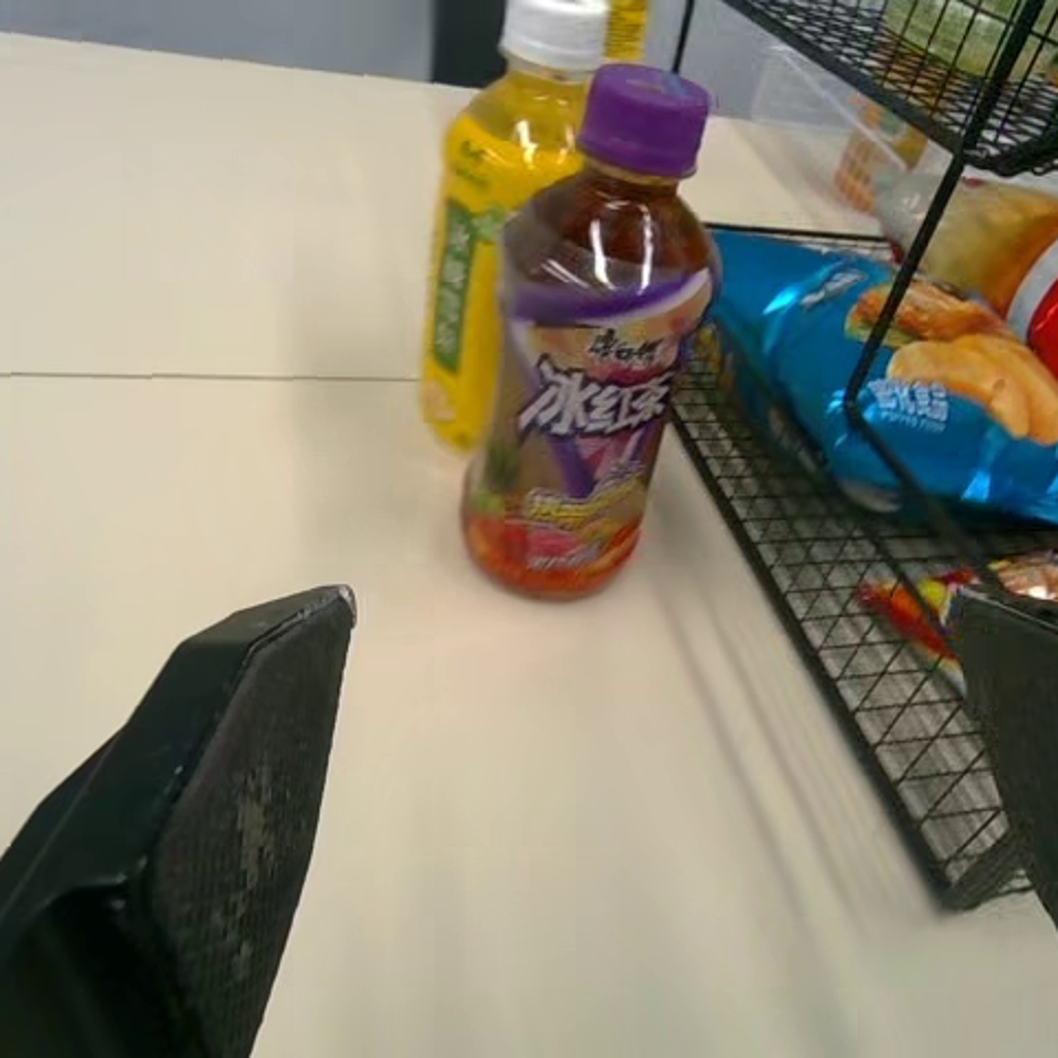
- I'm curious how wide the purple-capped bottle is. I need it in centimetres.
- The estimated width of the purple-capped bottle is 4.8 cm.
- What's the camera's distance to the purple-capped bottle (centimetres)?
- The camera's distance to the purple-capped bottle comes out to 21.8 cm.
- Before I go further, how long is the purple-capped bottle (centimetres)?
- Along its longest axis, the purple-capped bottle measures 15.4 cm.
